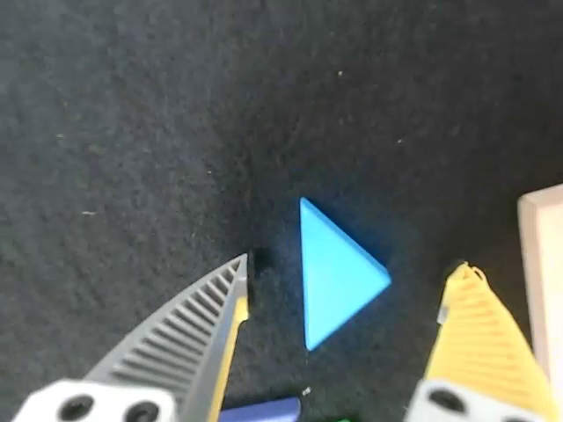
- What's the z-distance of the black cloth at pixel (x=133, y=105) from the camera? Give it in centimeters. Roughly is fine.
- 7 cm
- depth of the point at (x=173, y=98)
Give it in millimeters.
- 71 mm
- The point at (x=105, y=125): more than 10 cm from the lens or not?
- no
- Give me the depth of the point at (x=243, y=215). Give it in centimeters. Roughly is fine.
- 8 cm
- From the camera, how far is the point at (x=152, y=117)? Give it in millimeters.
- 72 mm
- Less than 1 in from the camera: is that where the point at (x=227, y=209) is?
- no
